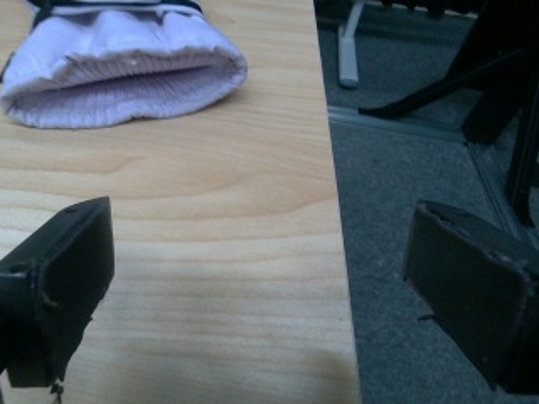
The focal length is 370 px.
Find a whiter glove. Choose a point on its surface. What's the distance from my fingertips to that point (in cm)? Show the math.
Where the fingertips would meet: at (250, 223), depth ≈ 11.2 cm
Whiter glove: at (117, 63), depth ≈ 16.3 cm
Forward = object depth − fingertip depth = 16.3 − 11.2 = 5.1 cm
Right of the fingertips ≈ -5.6 cm
Down from the fingertips ≈ -6.9 cm
Distance = √(forward² + right² + down²) = √(5.1² + (-5.6)² + (-6.9)²) = 10.2 cm
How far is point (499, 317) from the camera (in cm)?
6.5
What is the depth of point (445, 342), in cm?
77.5
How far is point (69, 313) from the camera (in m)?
0.074
